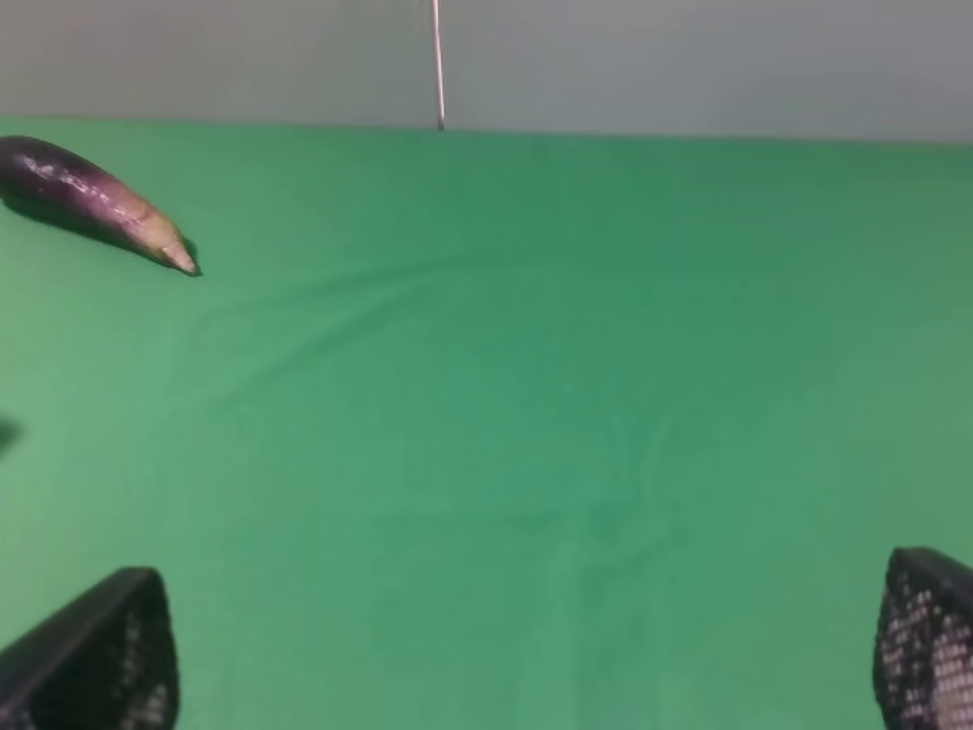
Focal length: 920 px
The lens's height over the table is 36.4 centimetres.
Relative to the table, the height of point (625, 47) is 6.9 centimetres.
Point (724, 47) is 6.9 centimetres above the table.
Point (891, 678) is 25.9 centimetres above the table.
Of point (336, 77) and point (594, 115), point (336, 77) is higher.
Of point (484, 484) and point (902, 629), point (484, 484) is lower.
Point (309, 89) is 3.1 centimetres above the table.
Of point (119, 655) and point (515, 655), point (515, 655) is lower.
